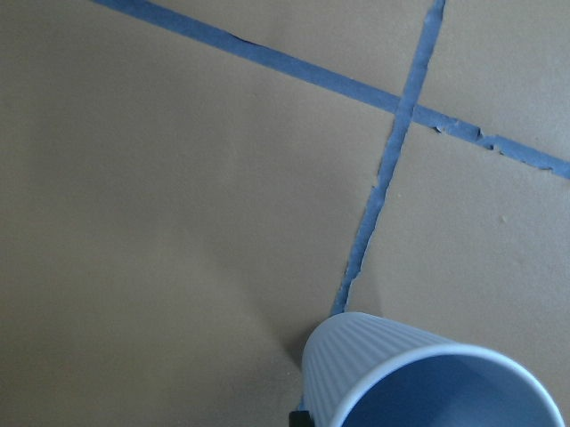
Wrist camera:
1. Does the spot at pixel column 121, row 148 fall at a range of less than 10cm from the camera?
No
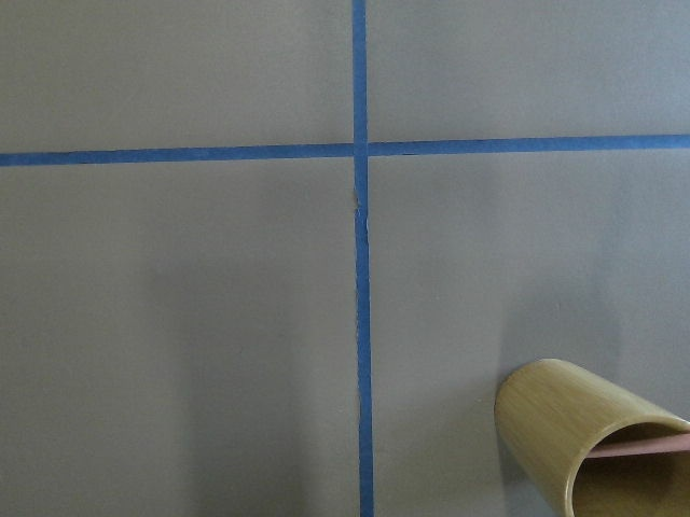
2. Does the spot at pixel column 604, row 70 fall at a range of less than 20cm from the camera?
No
